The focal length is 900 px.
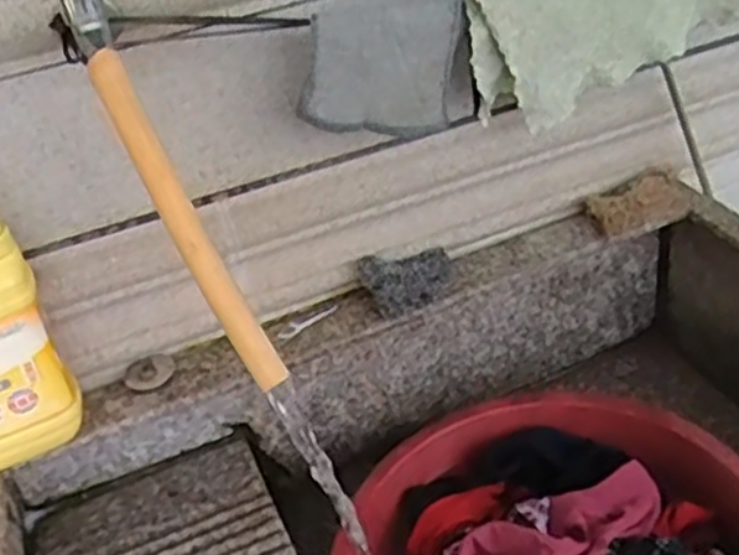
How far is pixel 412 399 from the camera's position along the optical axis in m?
0.991

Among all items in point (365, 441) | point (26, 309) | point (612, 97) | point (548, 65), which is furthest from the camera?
point (365, 441)

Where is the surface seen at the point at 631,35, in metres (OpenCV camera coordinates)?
(0.234, -0.216, 0.791)

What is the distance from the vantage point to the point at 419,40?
0.716 metres

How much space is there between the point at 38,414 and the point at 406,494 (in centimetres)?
32.7

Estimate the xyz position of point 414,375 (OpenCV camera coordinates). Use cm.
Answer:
(4.9, 10.7, 97.3)

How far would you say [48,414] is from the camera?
761 mm

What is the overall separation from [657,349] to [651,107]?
301 mm

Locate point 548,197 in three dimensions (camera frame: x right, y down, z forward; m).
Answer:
(0.187, -0.083, 0.924)

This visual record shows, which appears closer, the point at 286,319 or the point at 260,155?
the point at 260,155

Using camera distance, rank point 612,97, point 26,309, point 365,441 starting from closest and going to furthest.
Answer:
1. point 26,309
2. point 612,97
3. point 365,441

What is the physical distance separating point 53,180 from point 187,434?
0.288m

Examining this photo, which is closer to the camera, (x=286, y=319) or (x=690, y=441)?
(x=690, y=441)

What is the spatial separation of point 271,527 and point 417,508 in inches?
5.20

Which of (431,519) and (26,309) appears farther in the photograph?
(431,519)

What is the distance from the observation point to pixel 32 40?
0.667 meters

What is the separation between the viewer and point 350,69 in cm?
71.1

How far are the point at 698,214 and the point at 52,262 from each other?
24.60 inches

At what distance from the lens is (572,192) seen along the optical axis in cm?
92.8

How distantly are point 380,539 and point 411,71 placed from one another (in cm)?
40.3

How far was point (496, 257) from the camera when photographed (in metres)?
0.916

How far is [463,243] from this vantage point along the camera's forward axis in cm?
92.1

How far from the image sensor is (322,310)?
91.0 centimetres
